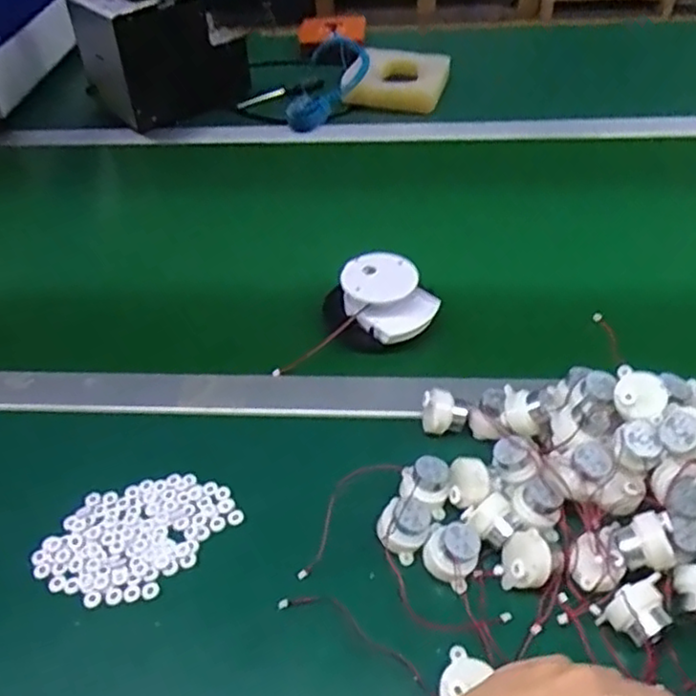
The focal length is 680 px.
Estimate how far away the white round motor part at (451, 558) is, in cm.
42.3
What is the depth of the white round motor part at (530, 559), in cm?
41.6
